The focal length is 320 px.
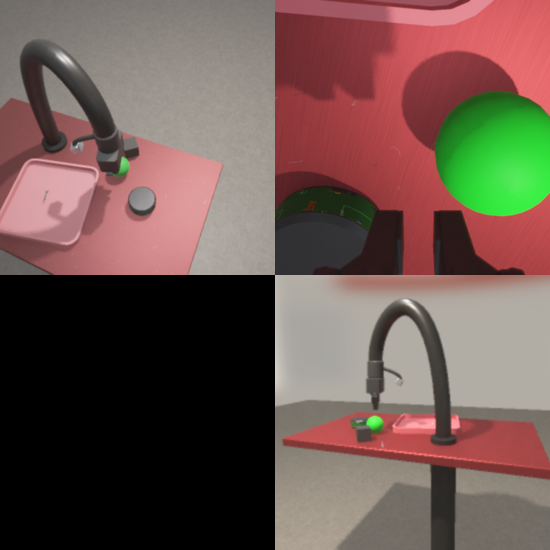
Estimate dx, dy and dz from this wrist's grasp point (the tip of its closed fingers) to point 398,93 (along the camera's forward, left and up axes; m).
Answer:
(0.066, 0.011, 0.063)

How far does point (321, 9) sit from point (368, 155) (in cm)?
9.7

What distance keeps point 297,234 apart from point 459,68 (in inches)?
5.58

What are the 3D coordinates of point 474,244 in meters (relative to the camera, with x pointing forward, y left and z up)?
(0.251, -0.049, -0.084)

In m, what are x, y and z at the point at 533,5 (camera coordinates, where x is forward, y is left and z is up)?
(0.170, -0.065, 0.070)

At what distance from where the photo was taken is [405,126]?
0.668 ft

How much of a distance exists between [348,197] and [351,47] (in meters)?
0.098

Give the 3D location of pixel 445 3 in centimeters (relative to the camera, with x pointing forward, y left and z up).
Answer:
(16.7, -1.7, 7.0)

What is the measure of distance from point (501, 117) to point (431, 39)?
0.063 metres

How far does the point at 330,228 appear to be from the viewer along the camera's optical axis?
0.646 feet

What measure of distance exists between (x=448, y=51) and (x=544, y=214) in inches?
5.63

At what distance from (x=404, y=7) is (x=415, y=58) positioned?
0.118 ft

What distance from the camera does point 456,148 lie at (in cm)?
15.1

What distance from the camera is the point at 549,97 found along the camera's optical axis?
0.638 ft

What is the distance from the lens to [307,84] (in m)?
0.191

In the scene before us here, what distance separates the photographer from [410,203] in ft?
0.762

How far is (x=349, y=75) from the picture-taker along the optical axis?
18.8 cm

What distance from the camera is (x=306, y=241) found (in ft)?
0.662

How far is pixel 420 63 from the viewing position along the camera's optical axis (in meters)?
0.185
